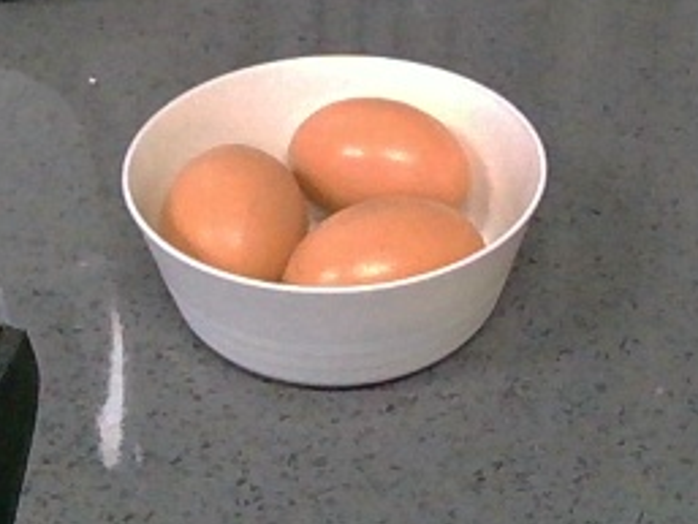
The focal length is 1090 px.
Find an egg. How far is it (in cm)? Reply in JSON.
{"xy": [384, 237], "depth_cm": 28.0}
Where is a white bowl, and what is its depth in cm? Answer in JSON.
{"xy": [289, 332], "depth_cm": 27.4}
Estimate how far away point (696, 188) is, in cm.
37.5
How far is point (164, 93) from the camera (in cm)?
43.5
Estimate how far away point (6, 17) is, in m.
0.496
